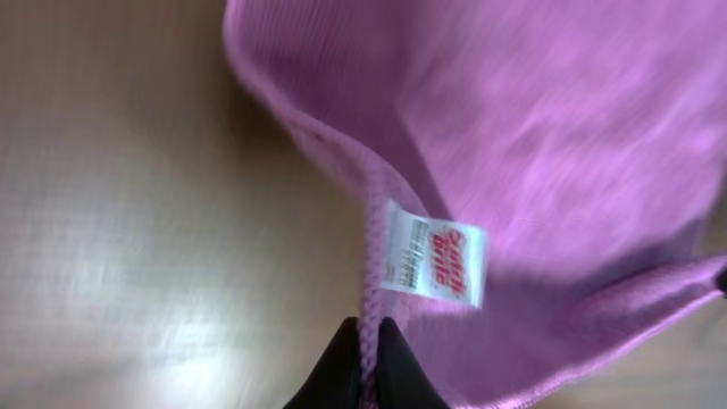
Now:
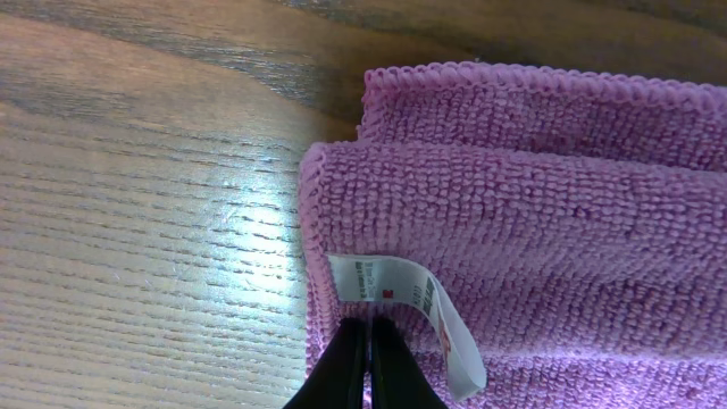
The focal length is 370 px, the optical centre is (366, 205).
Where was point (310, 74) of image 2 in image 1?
out of view
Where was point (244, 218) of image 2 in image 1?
out of view
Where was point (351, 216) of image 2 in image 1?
moved
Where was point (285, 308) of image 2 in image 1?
out of view
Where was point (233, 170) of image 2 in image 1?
out of view
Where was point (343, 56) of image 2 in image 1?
out of view
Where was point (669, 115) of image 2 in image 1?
out of view
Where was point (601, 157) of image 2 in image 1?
out of view
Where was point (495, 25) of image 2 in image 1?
out of view
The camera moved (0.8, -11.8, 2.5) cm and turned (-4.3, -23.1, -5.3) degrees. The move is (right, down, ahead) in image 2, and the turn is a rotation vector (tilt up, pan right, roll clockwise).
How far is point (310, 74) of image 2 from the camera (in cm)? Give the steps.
Same point in image 1: out of view, so can't triangulate
Depth by eye ≈ 7.6 cm
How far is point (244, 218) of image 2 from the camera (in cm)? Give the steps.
Same point in image 1: out of view, so can't triangulate
Depth by eye ≈ 8.8 cm
